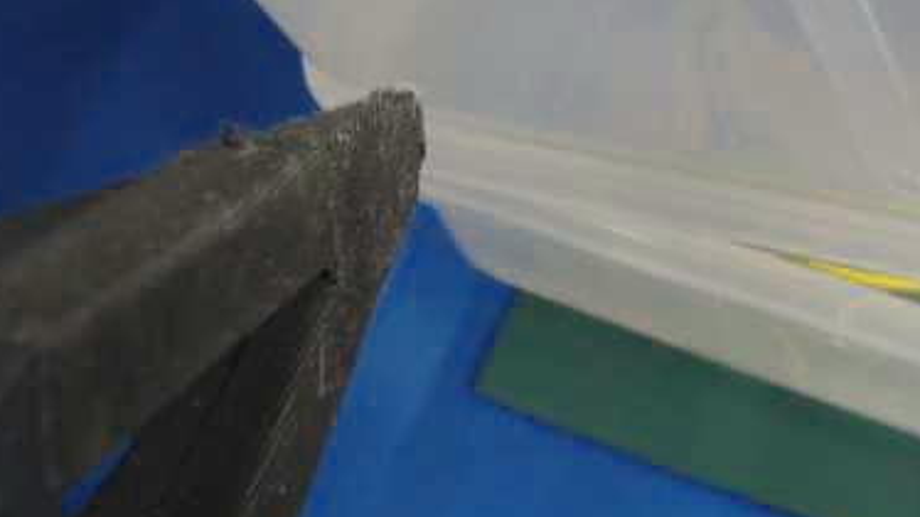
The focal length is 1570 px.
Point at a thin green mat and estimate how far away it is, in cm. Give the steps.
Pixel: (763, 427)
Opposite edges: (764, 503), (801, 396)
Size in the image = √((801 - 764)² + (503 - 396)²) = 113 px
Real size ≈ 2.2 cm
Distance from the camera = focal length · real size / size in the image = 1570 · 2.2 / 113 = 30.6 cm
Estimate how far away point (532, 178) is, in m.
0.26
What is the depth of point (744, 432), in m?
0.31
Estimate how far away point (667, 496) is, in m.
0.30
